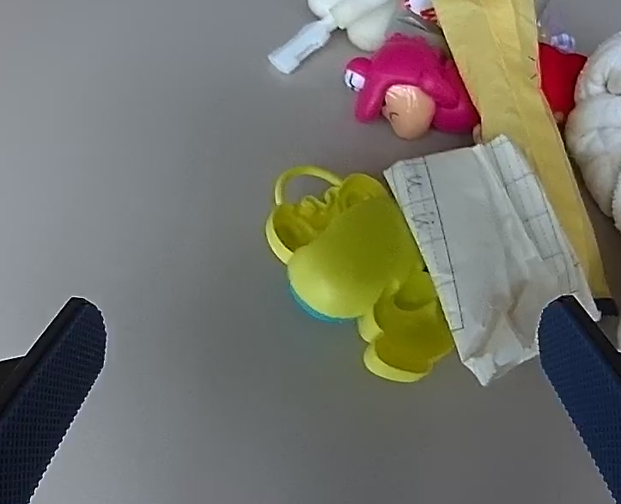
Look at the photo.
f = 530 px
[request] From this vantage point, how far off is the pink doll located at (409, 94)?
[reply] Approximately 0.195 m.
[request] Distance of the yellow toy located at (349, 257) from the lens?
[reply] Estimated at 0.154 m.
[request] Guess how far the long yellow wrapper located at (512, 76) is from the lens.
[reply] 0.183 m or so.
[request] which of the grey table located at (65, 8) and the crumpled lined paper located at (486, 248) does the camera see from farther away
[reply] My answer is the grey table.
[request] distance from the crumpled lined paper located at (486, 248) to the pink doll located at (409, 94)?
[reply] About 0.074 m, straight-line.
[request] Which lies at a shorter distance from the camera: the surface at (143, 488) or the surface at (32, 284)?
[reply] Should be the surface at (143, 488).
